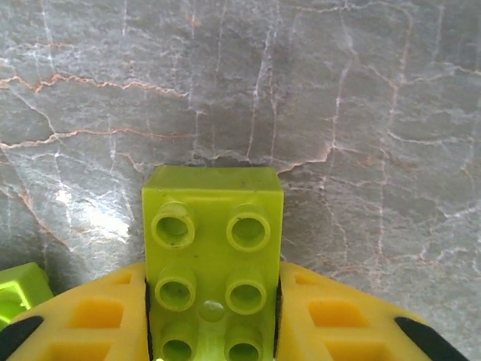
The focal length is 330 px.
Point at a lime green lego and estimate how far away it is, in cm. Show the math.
Position in the image: (214, 219)
Edges: (146, 263), (278, 263)
Size in the image = 278 - 146 = 132 px
Physical size ≈ 3.1 cm
Distance = focal length · physical size / size in the image = 330 · 3.1 / 132 = 7.8 cm
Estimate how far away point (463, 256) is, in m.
0.095
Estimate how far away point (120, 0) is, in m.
0.082
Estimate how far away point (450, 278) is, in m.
0.098
